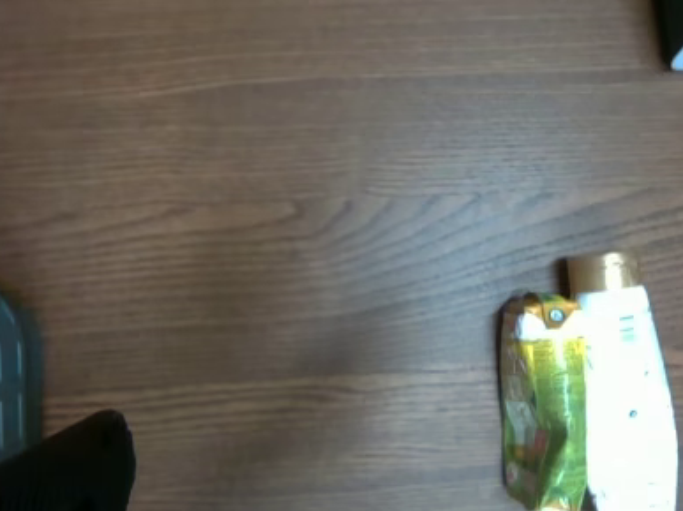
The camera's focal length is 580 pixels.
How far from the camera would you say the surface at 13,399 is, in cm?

Approx. 37.6 cm.

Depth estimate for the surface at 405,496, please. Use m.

Approx. 0.395 m.

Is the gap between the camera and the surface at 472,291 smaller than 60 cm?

Yes.

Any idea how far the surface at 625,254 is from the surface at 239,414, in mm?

Approx. 285 mm.

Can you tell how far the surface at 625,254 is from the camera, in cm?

Approx. 36.6 cm.

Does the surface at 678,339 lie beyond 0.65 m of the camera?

No.

